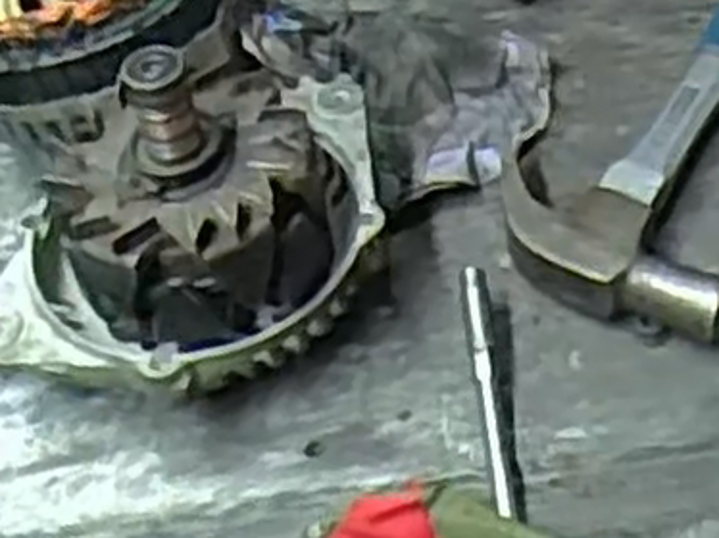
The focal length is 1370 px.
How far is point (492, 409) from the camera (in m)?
0.538
